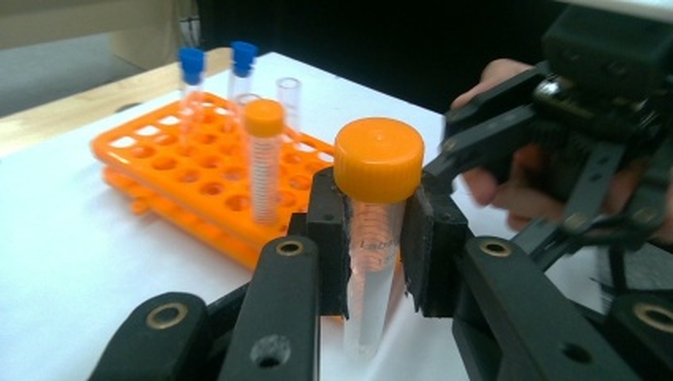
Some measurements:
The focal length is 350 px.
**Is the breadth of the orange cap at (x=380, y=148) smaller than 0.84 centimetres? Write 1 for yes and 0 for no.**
0

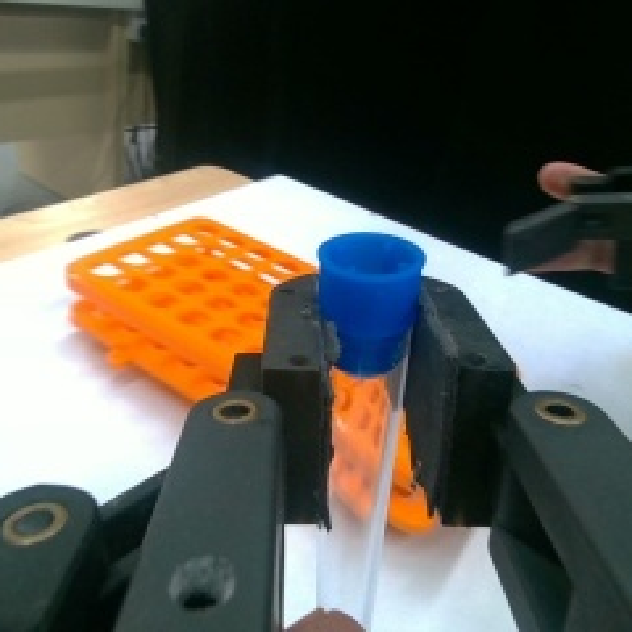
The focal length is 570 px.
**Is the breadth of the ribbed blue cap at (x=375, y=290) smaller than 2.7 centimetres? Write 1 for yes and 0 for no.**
1

